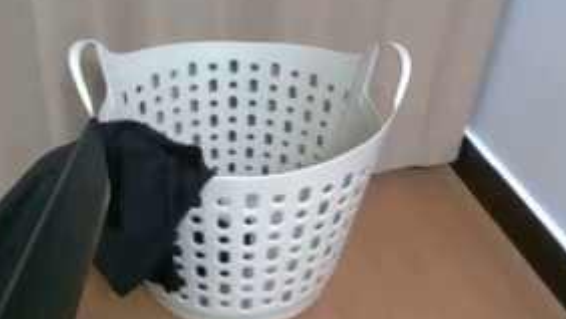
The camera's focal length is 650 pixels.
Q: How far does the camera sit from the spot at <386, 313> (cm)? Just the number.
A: 105.6
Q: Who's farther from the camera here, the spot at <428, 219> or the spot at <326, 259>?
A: spot at <428, 219>
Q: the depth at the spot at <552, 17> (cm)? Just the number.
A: 107.8
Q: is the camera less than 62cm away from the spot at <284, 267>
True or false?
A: false
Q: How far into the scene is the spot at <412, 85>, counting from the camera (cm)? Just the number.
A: 121.8
